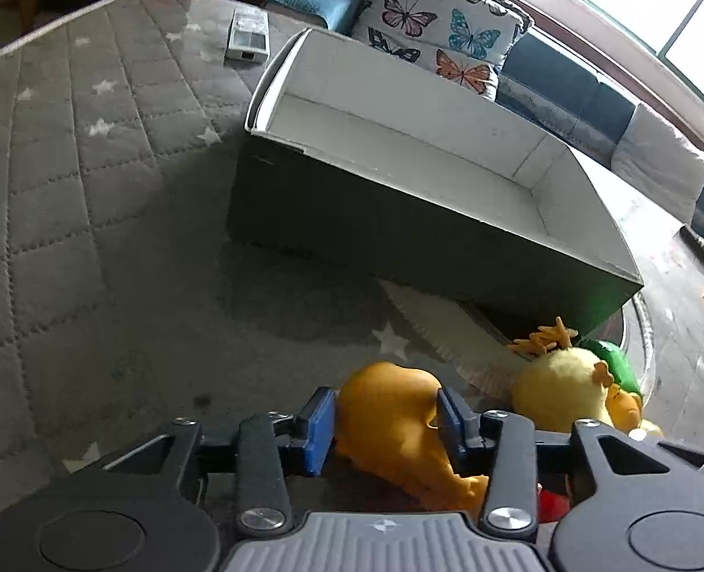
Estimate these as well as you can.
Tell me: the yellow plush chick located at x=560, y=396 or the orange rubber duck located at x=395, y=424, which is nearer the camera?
The orange rubber duck.
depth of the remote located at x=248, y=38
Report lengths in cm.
39.9 centimeters.
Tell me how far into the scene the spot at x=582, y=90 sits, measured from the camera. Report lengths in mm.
1606 millimeters.
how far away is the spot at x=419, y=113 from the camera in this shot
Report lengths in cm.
36.2 centimeters.
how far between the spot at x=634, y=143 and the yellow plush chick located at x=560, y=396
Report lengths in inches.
81.4 inches.
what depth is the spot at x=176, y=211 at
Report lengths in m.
0.237 meters.
